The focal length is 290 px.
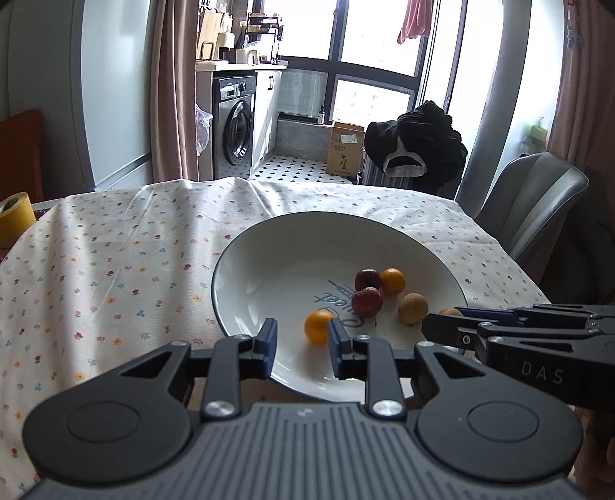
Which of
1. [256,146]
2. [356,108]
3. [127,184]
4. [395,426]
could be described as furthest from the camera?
[356,108]

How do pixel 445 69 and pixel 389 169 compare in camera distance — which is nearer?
pixel 389 169

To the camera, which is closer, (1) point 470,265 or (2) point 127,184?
(1) point 470,265

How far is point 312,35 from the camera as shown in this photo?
2.083 m

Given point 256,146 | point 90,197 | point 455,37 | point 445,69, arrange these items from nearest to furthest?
1. point 90,197
2. point 455,37
3. point 445,69
4. point 256,146

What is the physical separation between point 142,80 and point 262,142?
154.8 cm

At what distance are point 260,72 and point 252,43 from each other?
0.691 metres

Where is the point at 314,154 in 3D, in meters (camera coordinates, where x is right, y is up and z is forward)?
(0.106, 0.979, 2.624)

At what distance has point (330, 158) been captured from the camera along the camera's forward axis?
7.718 feet

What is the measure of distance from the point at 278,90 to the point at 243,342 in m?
2.701

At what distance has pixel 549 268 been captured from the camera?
0.935m

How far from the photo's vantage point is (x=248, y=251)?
0.241m

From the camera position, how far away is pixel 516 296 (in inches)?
11.15

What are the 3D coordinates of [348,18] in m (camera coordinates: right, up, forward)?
(0.405, 2.142, 1.887)

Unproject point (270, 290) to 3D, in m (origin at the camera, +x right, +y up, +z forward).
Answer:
(-0.028, -0.028, 0.237)

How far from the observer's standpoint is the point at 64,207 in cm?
31.1

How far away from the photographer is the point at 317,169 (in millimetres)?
2494

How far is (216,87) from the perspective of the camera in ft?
4.213

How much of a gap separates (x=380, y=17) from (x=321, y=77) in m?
0.856

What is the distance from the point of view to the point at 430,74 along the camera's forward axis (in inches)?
74.07

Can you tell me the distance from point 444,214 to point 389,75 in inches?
94.62

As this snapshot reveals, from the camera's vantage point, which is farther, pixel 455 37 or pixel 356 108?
pixel 356 108

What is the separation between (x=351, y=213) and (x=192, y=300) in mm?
249
